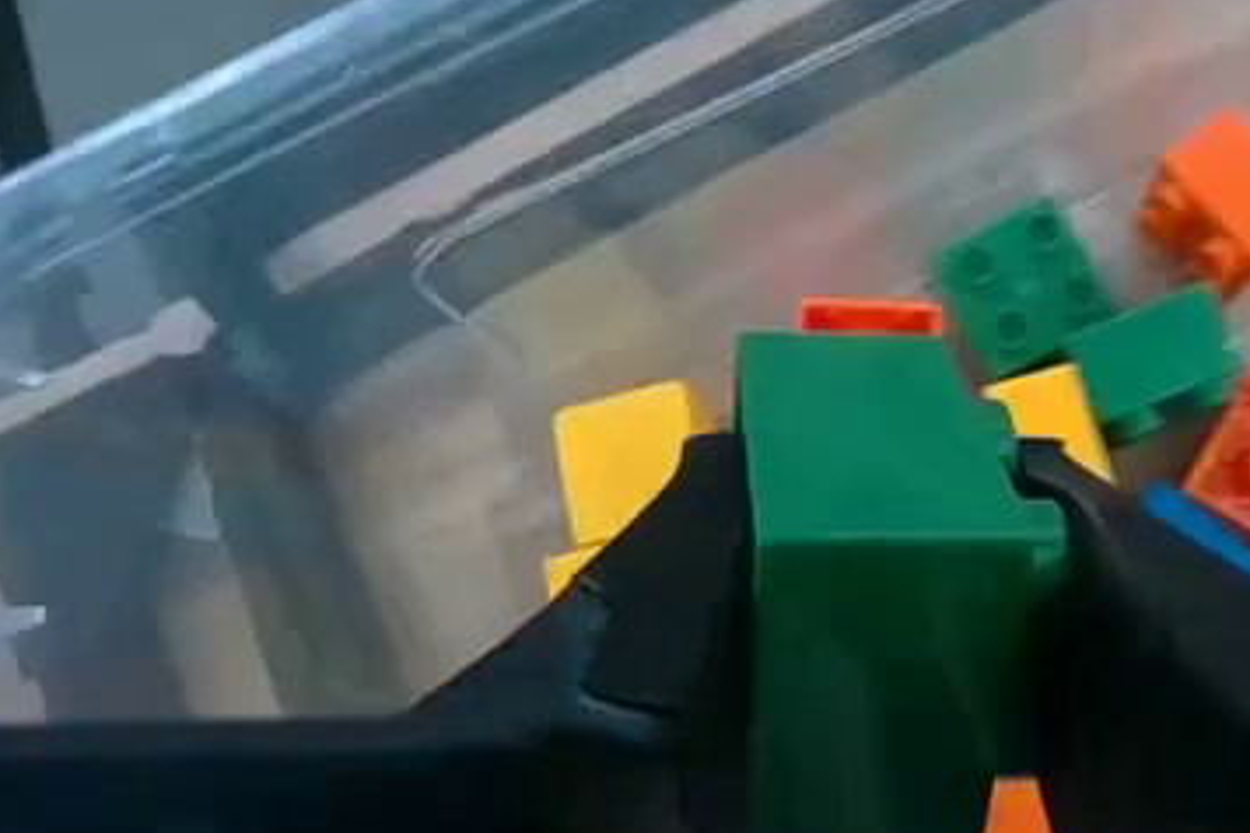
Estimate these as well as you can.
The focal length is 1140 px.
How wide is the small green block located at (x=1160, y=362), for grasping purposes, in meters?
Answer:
Something like 0.031 meters.
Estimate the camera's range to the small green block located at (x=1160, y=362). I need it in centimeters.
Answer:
It's about 23.5 centimeters away.
